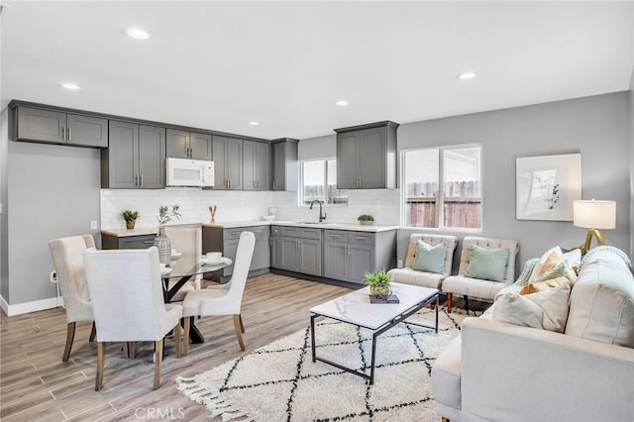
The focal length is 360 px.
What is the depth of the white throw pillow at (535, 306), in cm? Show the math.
Edges: (494, 302), (568, 314)
Real size ≈ 38.1 cm
Size in the image = √((568 − 494)² + (314 − 302)²) = 75 px
Distance = focal length × real size ÷ size in the image = 360 × 38.1 ÷ 75 = 182.9 cm
